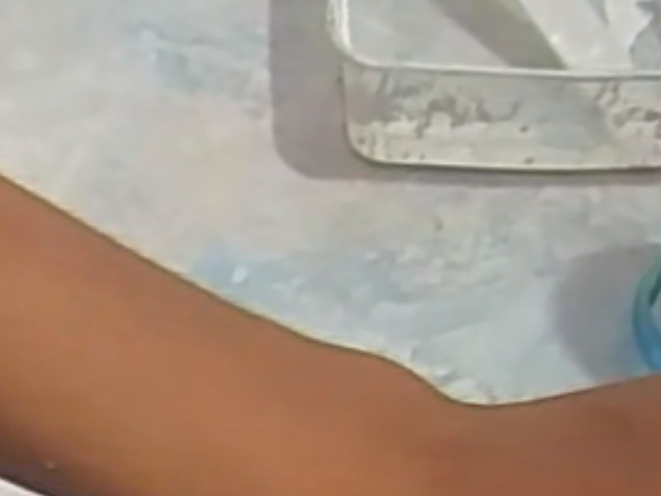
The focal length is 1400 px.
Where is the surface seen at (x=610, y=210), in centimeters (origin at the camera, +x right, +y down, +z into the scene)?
(10.8, -1.5, 55.8)

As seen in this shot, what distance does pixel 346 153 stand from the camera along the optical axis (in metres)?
0.564

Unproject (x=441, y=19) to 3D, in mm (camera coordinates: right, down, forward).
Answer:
(48, -99, 617)

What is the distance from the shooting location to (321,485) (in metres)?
0.228

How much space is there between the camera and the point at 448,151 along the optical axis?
554 mm

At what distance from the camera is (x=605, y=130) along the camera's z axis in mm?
544

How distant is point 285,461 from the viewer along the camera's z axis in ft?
0.748

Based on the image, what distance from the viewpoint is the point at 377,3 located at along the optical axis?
2.033 feet

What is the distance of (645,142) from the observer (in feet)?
1.822

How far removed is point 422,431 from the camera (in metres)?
0.244

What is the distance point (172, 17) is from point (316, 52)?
67 millimetres

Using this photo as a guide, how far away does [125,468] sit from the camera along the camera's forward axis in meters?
0.223

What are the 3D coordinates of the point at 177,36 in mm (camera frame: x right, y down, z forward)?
(-65, -91, 596)

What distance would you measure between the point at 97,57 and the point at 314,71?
9.2 cm

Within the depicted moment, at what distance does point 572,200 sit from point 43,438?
36.9cm
